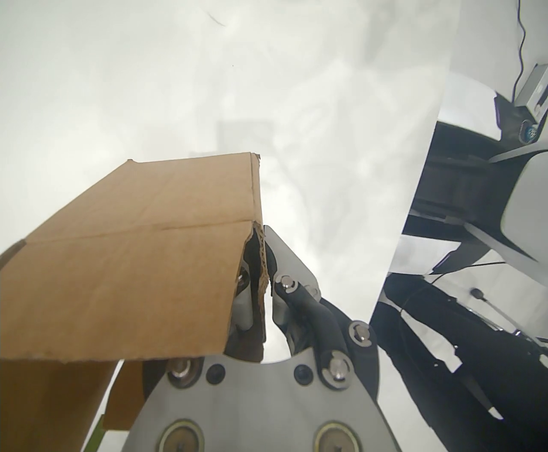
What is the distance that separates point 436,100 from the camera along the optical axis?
0.256 metres

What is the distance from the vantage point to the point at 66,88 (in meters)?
0.207

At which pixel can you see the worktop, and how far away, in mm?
(299, 107), 243 mm

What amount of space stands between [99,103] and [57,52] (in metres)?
0.071

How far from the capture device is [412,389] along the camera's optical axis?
574 millimetres

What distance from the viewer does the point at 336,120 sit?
9.91 inches

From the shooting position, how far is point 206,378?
0.056m

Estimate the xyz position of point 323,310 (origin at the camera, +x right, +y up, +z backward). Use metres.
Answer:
(0.023, -0.030, -0.077)

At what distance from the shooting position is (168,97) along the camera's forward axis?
8.83 inches

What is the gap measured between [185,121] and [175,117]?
11 mm

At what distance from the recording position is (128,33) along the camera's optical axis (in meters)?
0.200

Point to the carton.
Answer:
(128, 265)

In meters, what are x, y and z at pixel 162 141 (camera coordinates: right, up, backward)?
(-0.118, 0.104, -0.238)

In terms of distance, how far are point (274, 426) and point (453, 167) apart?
77.1 cm

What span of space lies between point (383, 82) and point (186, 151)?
25.9 centimetres

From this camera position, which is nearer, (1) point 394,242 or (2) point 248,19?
(2) point 248,19

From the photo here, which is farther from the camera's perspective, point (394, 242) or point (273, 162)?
point (394, 242)

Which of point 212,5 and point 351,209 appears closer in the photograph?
point 212,5

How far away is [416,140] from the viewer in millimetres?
271
